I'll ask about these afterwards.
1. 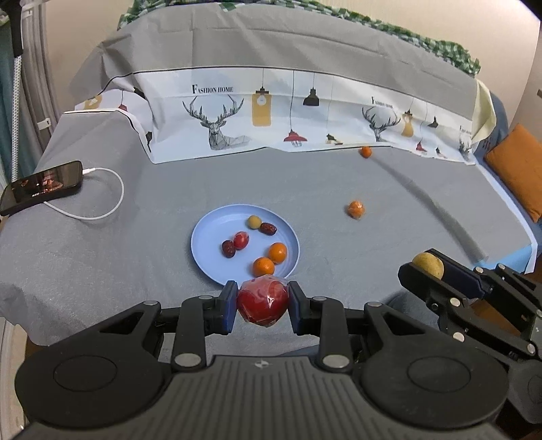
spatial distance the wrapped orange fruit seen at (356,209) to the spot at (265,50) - 53.8 cm
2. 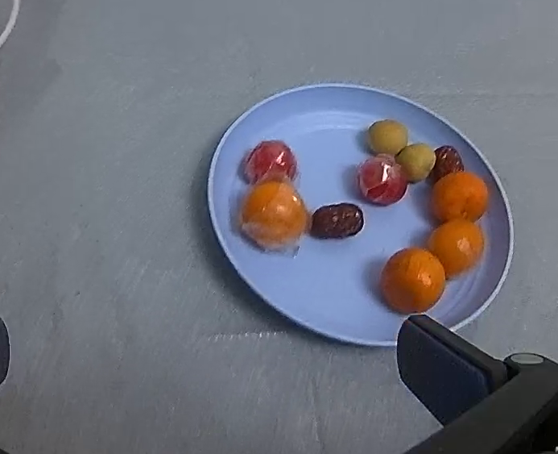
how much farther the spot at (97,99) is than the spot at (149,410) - 10.3 cm
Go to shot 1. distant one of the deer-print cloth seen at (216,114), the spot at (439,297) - The deer-print cloth seen at (216,114)
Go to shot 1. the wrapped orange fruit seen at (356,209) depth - 56.1 cm
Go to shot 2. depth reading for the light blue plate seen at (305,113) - 41.5 cm
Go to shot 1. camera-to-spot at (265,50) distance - 62.8 cm
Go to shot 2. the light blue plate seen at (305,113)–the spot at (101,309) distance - 20.0 cm
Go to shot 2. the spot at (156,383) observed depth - 29.8 cm
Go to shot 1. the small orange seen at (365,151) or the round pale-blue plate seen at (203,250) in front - The round pale-blue plate
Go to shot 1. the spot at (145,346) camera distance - 6.5 cm
